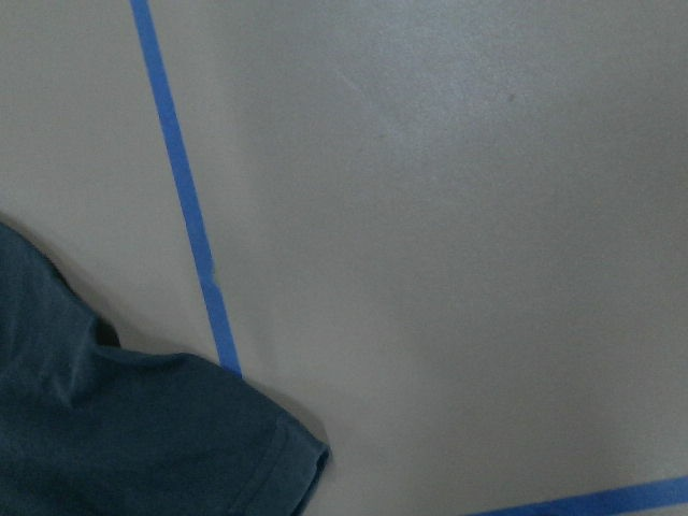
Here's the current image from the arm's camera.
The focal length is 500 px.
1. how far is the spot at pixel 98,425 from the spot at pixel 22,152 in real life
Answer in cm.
15.7 centimeters
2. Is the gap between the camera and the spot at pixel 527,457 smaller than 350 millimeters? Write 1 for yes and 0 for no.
1
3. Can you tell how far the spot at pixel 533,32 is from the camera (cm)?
21.1 centimeters
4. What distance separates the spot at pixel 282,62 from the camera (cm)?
24.0 centimeters
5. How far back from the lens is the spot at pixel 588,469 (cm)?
20.0 centimeters
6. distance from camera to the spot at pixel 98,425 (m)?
0.258 meters
